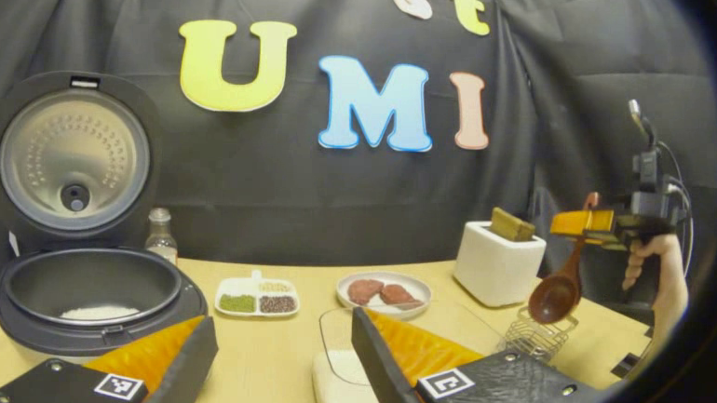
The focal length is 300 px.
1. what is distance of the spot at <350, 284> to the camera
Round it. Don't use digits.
twenty-seven inches
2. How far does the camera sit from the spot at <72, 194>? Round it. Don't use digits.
ten inches
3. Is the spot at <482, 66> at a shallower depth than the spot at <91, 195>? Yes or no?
no
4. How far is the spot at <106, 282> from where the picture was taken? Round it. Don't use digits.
eleven inches
